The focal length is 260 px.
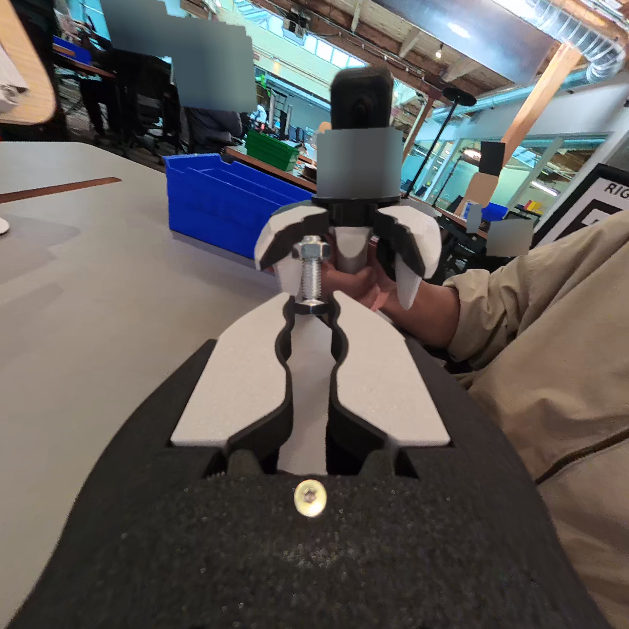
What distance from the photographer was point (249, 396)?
0.073 meters

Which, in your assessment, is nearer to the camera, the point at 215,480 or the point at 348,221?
the point at 215,480

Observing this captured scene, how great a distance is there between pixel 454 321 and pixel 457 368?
0.091m

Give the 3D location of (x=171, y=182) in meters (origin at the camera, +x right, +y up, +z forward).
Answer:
(-0.202, 0.186, 0.373)

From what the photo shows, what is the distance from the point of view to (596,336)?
0.276 meters

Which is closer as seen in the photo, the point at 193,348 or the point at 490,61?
the point at 193,348

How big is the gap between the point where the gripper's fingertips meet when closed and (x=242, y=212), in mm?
301

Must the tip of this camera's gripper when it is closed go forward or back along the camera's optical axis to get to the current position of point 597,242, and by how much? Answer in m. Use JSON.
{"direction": "forward", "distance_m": 0.168}

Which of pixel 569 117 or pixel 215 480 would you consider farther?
pixel 569 117

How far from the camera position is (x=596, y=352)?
0.271 meters

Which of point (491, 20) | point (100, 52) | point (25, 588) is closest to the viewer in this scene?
point (25, 588)

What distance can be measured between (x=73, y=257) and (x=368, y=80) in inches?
13.04

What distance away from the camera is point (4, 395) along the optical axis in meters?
0.164

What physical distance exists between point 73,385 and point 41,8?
2.911 metres

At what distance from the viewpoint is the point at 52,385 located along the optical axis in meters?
0.178

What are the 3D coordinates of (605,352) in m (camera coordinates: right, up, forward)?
(0.293, -0.038, 0.266)

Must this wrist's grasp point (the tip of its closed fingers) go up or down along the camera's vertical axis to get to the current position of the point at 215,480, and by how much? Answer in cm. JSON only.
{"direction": "down", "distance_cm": 4.2}

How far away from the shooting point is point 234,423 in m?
0.066

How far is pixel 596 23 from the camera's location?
2.501 metres

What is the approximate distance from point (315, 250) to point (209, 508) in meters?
0.099

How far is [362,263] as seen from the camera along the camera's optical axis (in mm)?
237

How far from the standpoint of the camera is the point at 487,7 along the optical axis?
2883mm

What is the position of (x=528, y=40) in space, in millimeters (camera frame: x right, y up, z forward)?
(2452, 3143, 3023)

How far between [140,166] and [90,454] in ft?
2.247

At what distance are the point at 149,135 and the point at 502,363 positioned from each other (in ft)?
17.715

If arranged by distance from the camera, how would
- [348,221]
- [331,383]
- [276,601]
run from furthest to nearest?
[348,221]
[331,383]
[276,601]

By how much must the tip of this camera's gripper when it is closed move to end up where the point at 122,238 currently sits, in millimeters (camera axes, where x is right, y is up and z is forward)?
(-254, 92, 207)
